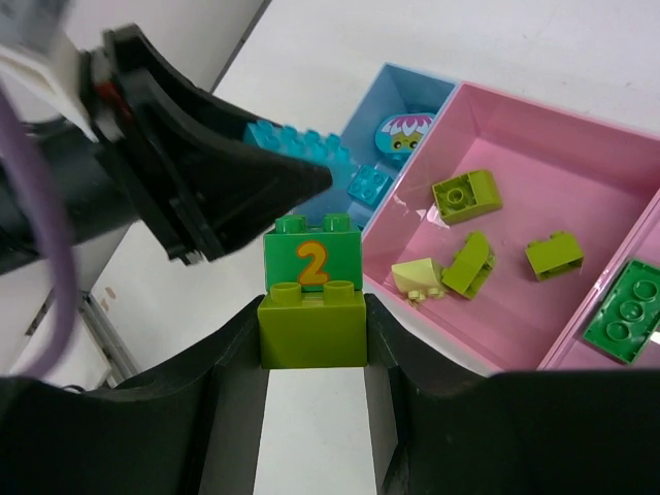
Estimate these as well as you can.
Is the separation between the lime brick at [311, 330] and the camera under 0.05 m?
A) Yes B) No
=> B
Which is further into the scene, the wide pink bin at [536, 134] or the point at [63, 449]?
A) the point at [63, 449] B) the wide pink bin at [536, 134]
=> B
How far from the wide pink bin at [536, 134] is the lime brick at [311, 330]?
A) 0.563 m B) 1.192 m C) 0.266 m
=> C
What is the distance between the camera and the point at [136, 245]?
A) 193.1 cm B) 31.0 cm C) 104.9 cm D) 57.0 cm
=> D
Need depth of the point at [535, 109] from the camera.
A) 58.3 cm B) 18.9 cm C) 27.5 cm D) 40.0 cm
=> C
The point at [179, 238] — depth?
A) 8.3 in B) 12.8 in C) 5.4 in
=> A
